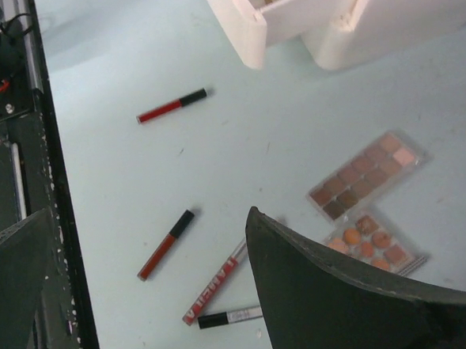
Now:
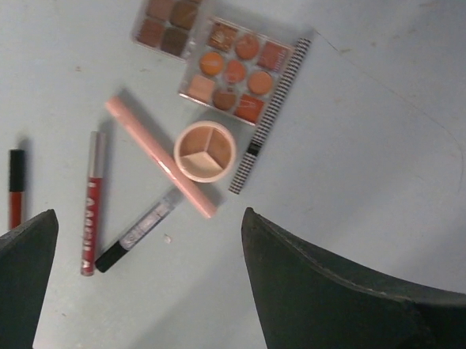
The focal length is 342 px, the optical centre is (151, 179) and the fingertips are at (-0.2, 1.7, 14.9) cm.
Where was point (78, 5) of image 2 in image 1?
[282, 157]
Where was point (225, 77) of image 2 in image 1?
[357, 249]
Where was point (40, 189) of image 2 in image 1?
[188, 245]
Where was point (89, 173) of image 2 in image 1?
[232, 255]
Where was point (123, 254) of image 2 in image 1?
[223, 324]
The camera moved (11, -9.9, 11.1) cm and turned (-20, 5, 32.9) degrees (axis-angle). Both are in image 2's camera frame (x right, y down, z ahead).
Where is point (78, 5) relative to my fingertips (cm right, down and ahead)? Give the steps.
Same point in image 1: (282, 157)
Lens distortion: small
Corrected for the turn = (282, 157) rotated by (20, -5, -32.9) degrees = (193, -31)
Parallax in x = 193 - 78 = 115 px
Pixels from centre = 193 - 151 = 42 px
Depth = (focal length * move right - pixels from centre * move ahead) / parallax = (342 * 11 - 42 * 11.1) / 115 = (3762 - 466.2) / 115 = 3295.8 / 115 = 28.7 cm
Right of the camera = (x - centre x) * depth / focal length = (78 - 151) * 28.7 / 342 = -6.1 cm
Down from the camera = (y - centre y) * depth / focal length = (5 - 179) * 28.7 / 342 = -14.6 cm
Offset = (right, down, depth) - fingertips = (-6.1, -14.6, 28.7) - (-0.2, 1.7, 14.9) = (-5.9, -16.3, 13.8) cm
If I closed now, would that point be between the fingertips? no
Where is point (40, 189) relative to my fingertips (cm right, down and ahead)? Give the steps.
Same point in image 1: (188, 245)
Lens distortion: small
Corrected for the turn = (188, 245) rotated by (20, -5, -32.9) degrees = (155, 108)
Parallax in x = 155 - 40 = 115 px
Pixels from centre = 155 - 151 = 4 px
Depth = (focal length * move right - pixels from centre * move ahead) / parallax = (342 * 11 - 4 * 11.1) / 115 = (3762 - 44.4) / 115 = 3717.6 / 115 = 32.3 cm
Right of the camera = (x - centre x) * depth / focal length = (40 - 151) * 32.3 / 342 = -10.5 cm
Down from the camera = (y - centre y) * depth / focal length = (189 - 179) * 32.3 / 342 = 0.9 cm
Offset = (right, down, depth) - fingertips = (-10.5, 0.9, 32.3) - (-0.2, 1.7, 14.9) = (-10.3, -0.8, 17.4) cm
If I closed now, would that point be between the fingertips? no
